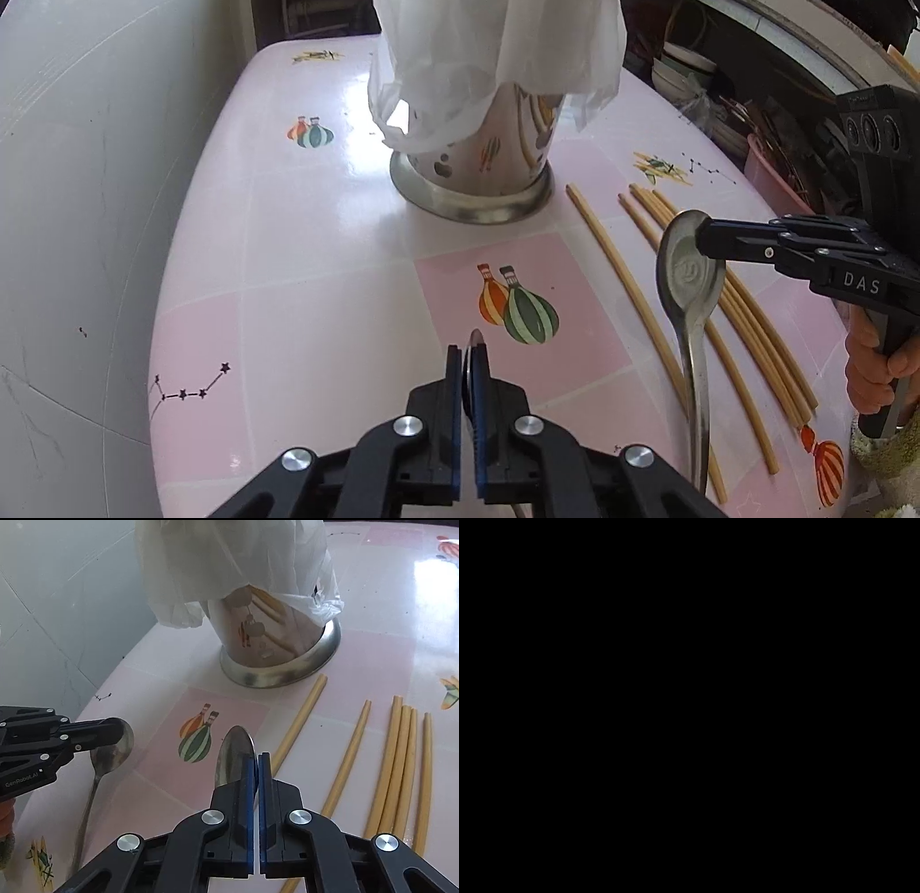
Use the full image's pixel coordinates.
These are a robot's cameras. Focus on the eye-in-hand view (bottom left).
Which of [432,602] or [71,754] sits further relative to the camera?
[432,602]

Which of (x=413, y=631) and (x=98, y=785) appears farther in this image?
(x=98, y=785)

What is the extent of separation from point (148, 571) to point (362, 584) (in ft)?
0.77

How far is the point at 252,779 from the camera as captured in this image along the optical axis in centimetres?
10.1

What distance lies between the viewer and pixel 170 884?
54mm

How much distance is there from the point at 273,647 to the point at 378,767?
0.12 meters

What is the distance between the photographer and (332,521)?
3.412 ft

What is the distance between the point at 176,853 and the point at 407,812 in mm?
129

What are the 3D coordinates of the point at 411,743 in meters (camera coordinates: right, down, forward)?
(0.112, 0.024, 0.143)

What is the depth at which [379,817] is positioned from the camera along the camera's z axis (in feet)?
0.42

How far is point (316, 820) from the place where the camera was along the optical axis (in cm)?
7.4

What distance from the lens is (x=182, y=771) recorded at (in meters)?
0.21

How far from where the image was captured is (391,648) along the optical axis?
19.6cm

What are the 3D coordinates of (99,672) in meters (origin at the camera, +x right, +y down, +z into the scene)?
(-0.304, -0.076, 0.583)

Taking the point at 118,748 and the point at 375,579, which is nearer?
the point at 118,748

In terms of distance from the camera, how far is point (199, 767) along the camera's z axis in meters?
0.21

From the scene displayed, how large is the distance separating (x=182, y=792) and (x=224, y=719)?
0.222ft
